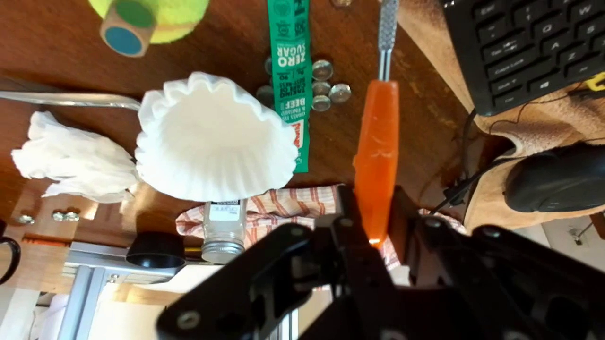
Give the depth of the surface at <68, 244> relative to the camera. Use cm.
roughly 59.9 cm

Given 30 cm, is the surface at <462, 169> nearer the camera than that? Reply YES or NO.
NO

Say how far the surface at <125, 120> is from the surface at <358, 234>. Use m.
roughly 0.295 m

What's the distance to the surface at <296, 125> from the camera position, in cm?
roughly 31.2 cm

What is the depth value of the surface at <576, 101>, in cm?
roughly 31.4 cm

